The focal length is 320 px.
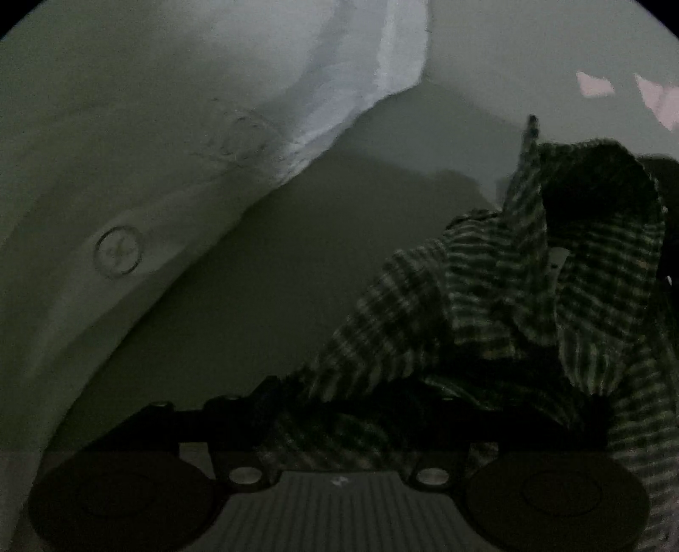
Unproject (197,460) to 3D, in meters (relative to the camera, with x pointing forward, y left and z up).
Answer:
(0.065, 0.034, -0.037)

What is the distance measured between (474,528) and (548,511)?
0.053 feet

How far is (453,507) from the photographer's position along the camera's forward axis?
0.163 feet

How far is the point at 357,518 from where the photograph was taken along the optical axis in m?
0.049

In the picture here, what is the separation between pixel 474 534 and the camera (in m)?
0.041

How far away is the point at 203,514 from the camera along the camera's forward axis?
46 mm

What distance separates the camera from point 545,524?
38 millimetres

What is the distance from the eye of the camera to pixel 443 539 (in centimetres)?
4.2

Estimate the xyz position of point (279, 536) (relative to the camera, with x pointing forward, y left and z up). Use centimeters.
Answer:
(4.4, 1.0, -4.0)

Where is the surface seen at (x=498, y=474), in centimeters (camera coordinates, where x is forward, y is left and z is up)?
(5.6, -3.5, -3.7)

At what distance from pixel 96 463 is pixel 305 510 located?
5.2cm

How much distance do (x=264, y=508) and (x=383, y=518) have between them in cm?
2.3

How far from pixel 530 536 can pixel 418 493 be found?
0.084ft

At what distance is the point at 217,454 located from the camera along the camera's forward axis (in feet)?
0.222

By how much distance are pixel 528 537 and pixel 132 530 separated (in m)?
0.070

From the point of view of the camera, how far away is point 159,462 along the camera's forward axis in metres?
0.060

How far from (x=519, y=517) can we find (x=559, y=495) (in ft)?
0.039

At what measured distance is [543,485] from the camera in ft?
0.160
